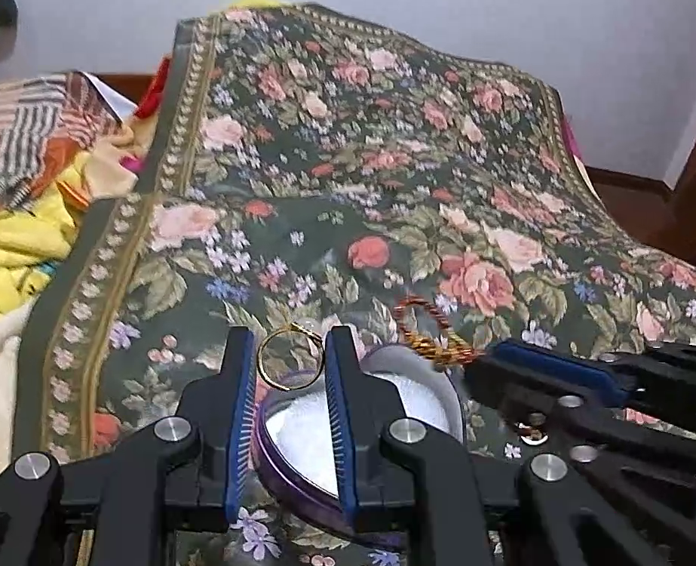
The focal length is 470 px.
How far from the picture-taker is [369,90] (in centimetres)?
68.0

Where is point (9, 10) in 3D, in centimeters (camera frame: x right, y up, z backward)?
(-106.9, 84.6, -99.1)

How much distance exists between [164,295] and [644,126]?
7.392 feet

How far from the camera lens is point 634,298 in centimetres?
32.9

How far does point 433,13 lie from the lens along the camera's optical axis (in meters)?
1.335

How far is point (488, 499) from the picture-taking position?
7.0 centimetres

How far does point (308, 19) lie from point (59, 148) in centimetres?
50.8

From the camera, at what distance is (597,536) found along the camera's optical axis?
58mm

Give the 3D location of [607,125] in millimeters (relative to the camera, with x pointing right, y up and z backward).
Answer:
(1175, 648, -1745)

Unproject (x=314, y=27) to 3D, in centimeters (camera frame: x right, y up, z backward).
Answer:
(-4.9, 42.2, -68.8)

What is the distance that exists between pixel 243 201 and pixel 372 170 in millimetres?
214

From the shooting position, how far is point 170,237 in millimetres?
290

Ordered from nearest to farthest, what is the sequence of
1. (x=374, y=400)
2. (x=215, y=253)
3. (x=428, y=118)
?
(x=374, y=400)
(x=215, y=253)
(x=428, y=118)

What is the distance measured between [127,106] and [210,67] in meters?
0.353

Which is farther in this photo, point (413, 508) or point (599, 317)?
point (599, 317)

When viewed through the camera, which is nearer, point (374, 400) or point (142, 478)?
point (142, 478)

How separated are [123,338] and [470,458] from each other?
0.211 metres

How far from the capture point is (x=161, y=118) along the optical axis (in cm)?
50.9

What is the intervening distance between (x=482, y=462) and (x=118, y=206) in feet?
1.086

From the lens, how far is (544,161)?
75.6 centimetres

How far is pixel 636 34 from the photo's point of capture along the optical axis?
1436 millimetres

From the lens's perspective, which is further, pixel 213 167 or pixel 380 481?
pixel 213 167

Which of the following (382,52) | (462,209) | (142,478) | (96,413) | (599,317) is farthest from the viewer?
(382,52)
